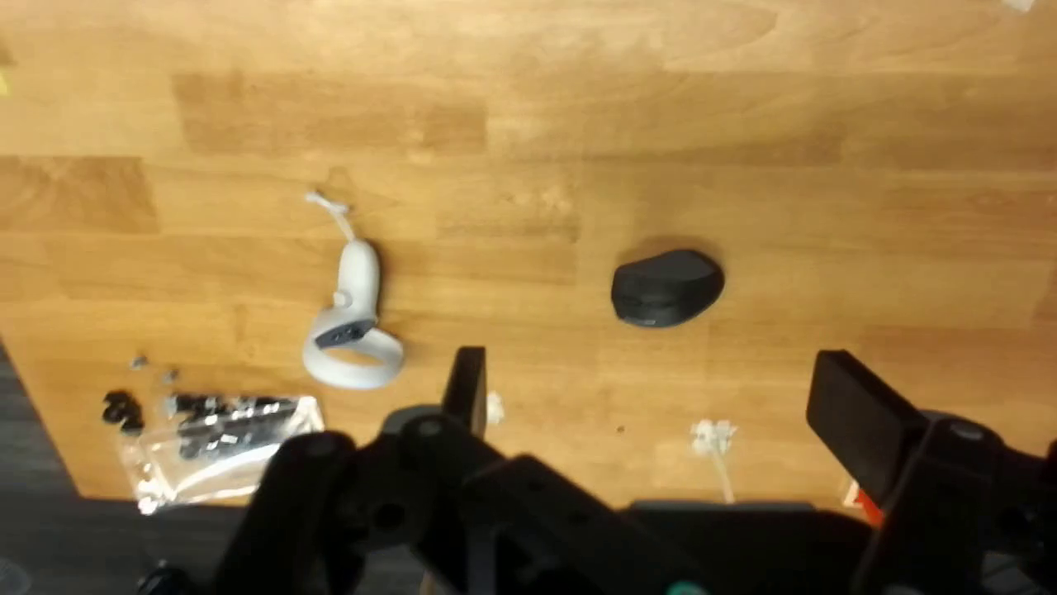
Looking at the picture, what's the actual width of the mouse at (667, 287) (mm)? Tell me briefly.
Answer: Around 67 millimeters, I'd say.
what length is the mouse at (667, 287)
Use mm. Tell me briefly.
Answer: It's 106 millimeters long.
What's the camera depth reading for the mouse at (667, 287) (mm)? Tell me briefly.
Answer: Roughly 546 millimeters from the viewpoint.
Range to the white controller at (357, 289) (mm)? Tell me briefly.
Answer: About 580 millimeters.
